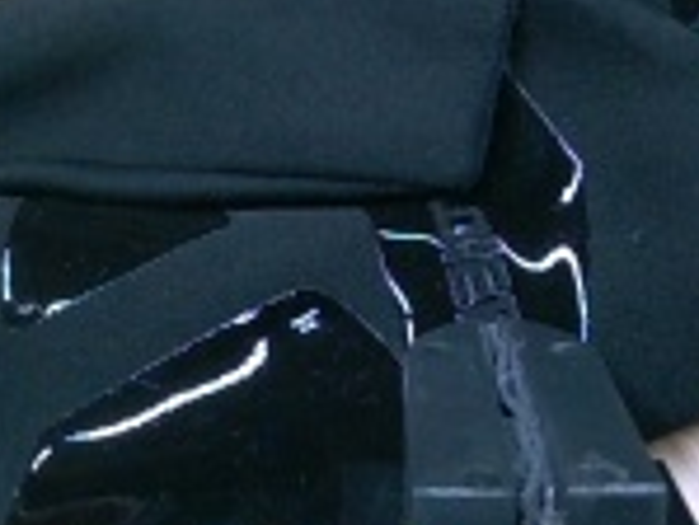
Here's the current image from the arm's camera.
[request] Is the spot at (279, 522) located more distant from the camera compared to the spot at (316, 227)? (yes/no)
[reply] no
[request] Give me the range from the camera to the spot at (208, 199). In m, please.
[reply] Roughly 0.147 m from the viewpoint.
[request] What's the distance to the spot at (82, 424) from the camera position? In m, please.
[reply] Around 0.122 m.
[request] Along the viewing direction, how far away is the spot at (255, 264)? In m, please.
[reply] Its depth is about 0.133 m.
